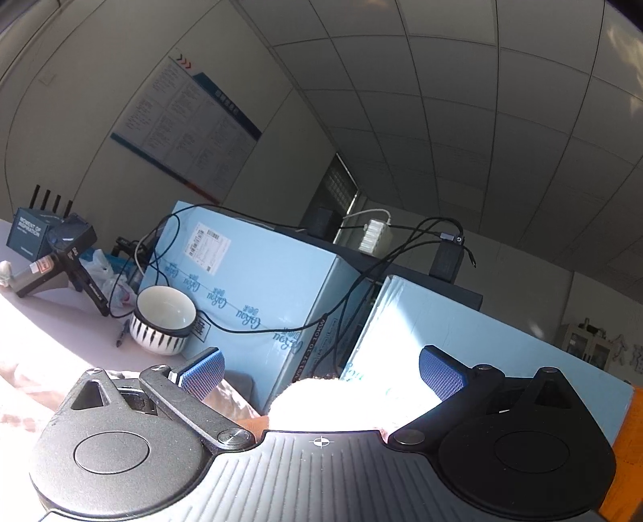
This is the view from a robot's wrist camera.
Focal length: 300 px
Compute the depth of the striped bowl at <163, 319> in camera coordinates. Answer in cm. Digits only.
44
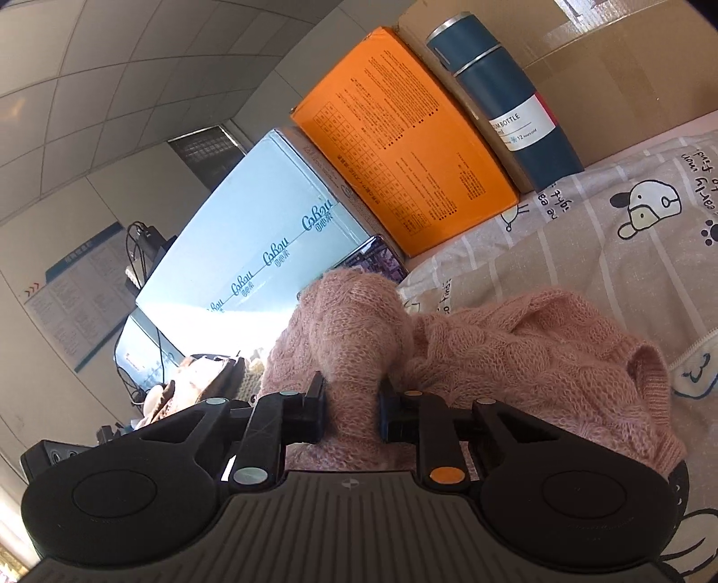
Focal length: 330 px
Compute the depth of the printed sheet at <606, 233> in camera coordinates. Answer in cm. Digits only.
18
